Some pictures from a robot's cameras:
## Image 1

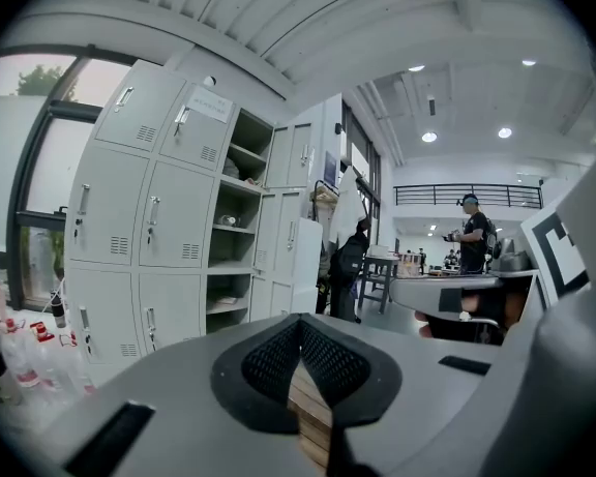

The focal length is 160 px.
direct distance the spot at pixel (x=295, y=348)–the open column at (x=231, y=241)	1.16 metres.
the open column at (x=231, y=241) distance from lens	1.14 metres.
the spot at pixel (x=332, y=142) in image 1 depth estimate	2.16 metres.
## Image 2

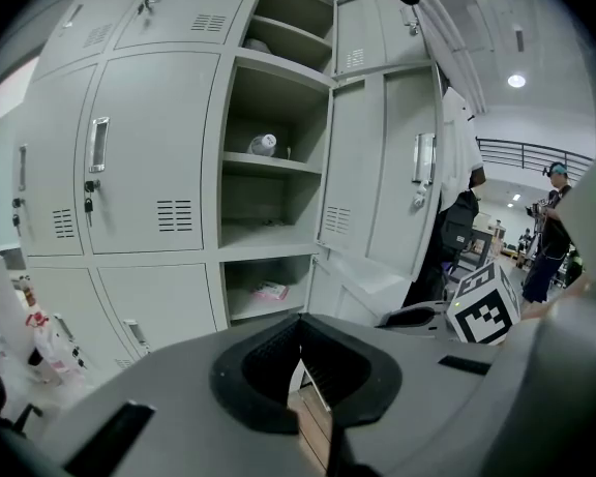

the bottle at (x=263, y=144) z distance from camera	0.32 metres.
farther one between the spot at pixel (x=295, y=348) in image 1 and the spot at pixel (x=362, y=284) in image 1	The spot at pixel (x=362, y=284) in image 1.
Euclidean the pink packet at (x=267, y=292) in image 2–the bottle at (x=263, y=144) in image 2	0.48 metres.
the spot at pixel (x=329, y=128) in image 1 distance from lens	2.10 metres.
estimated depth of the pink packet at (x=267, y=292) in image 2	0.56 metres.
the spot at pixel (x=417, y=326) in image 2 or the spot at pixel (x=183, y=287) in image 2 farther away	The spot at pixel (x=183, y=287) in image 2.
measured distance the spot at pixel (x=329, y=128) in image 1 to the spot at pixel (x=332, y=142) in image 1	0.22 metres.
